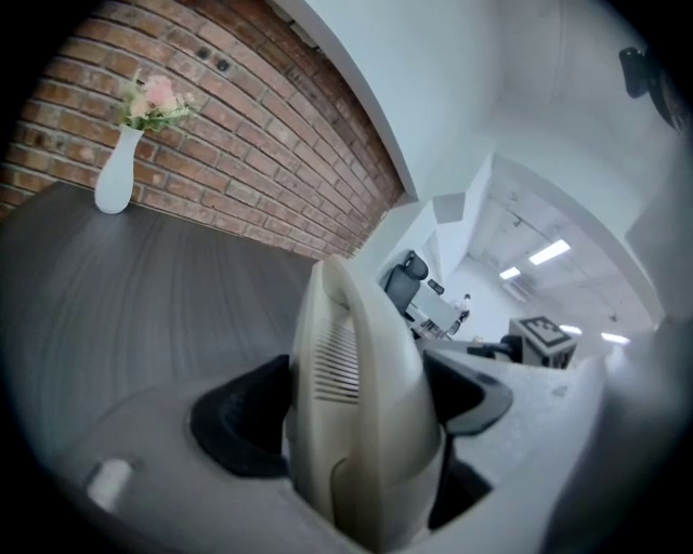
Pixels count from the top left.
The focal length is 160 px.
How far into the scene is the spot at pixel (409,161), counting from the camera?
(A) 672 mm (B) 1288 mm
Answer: A
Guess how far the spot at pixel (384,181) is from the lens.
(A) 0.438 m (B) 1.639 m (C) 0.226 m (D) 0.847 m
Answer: D
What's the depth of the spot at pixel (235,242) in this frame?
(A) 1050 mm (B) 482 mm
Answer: B
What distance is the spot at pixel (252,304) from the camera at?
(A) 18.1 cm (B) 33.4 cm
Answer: B
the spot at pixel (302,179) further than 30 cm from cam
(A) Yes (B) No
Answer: A
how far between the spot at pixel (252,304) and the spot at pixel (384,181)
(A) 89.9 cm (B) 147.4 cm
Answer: A
